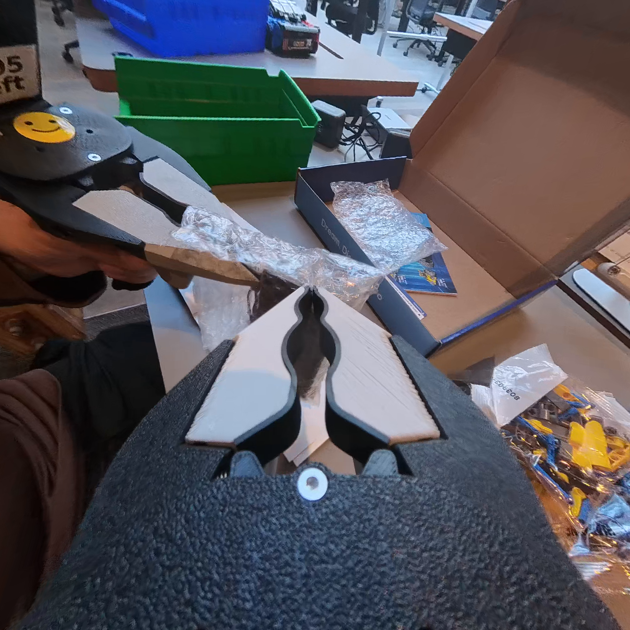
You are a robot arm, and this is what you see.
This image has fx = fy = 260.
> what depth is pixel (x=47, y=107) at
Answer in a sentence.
In camera coordinates, pixel (x=47, y=107) has a depth of 15 cm.
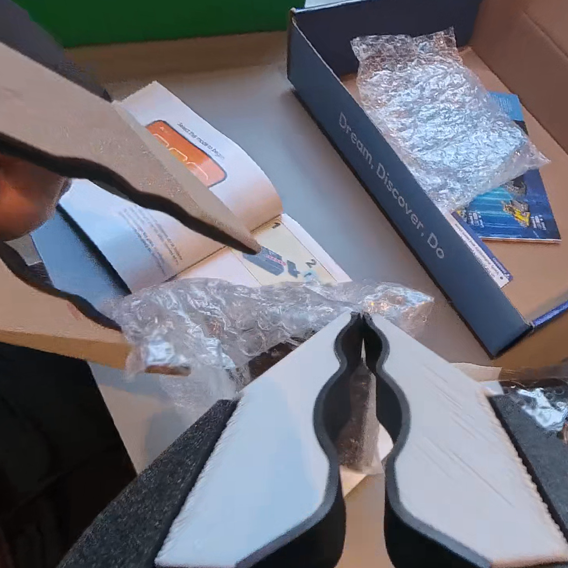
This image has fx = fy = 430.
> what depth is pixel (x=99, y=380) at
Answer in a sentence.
In camera coordinates, pixel (x=99, y=380) has a depth of 30 cm.
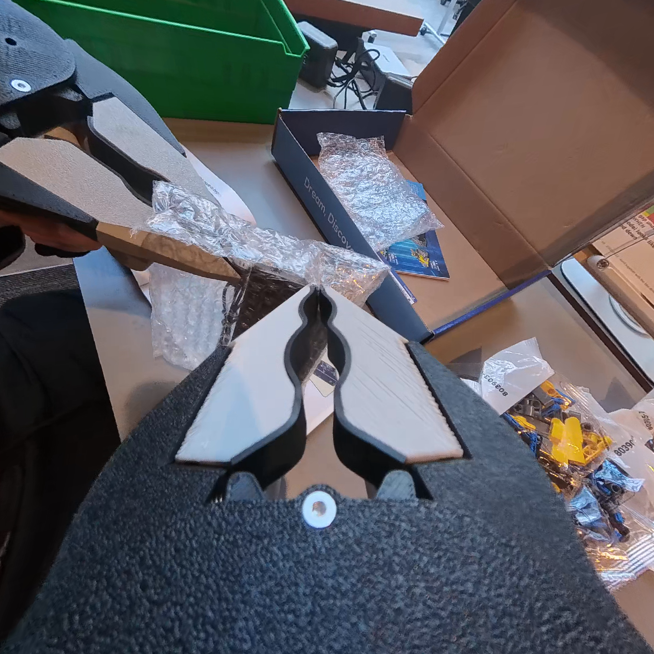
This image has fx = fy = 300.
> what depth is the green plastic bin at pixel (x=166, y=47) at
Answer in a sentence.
In camera coordinates, the green plastic bin at pixel (x=166, y=47) has a depth of 30 cm.
